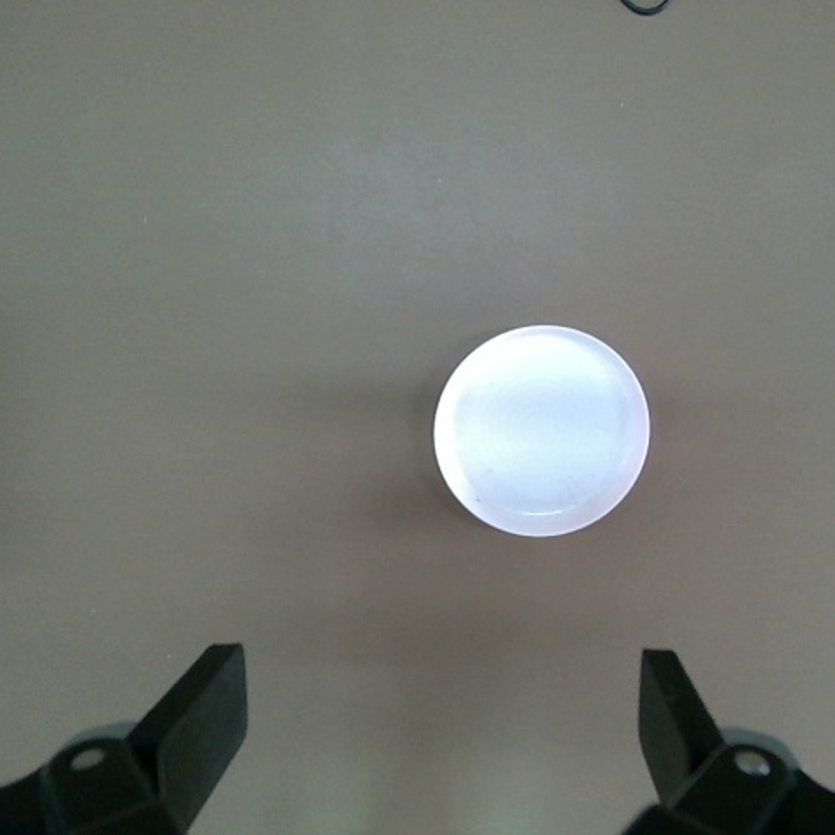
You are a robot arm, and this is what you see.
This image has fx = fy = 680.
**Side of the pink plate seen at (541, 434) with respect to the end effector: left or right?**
Easy: right.

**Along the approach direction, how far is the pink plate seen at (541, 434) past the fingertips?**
About 43.3 cm.

